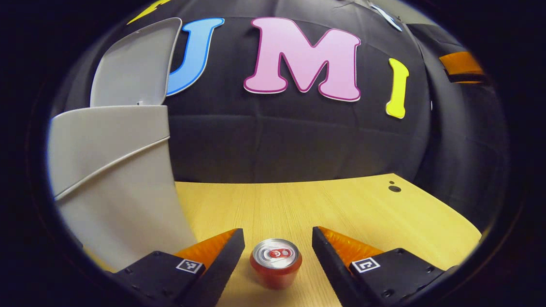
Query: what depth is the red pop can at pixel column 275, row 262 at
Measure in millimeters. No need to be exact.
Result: Its depth is about 137 millimeters.
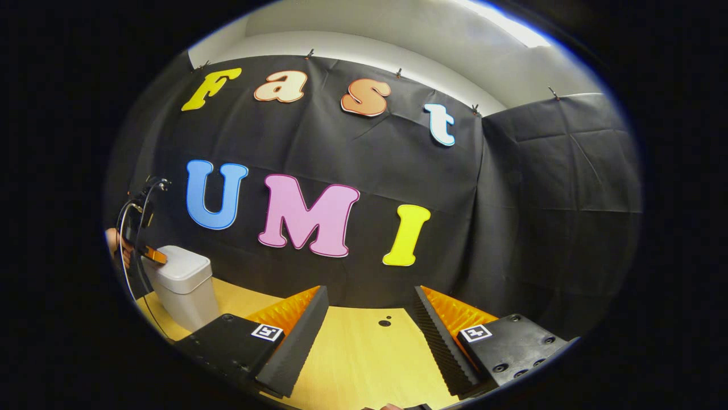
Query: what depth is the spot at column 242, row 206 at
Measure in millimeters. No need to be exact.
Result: Its depth is about 570 millimeters.
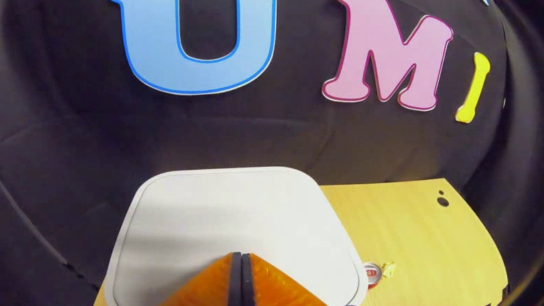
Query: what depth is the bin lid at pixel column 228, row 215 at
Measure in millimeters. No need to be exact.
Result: Its depth is about 204 millimeters.
